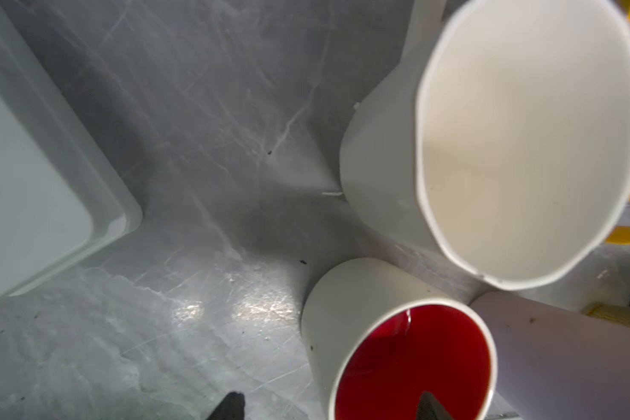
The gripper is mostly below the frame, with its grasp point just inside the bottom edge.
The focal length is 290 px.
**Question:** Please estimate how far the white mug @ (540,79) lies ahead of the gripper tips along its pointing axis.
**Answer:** That'd be 0.058 m.

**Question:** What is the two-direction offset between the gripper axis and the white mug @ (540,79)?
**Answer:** Shift 0.079 m to the right and 0.092 m up.

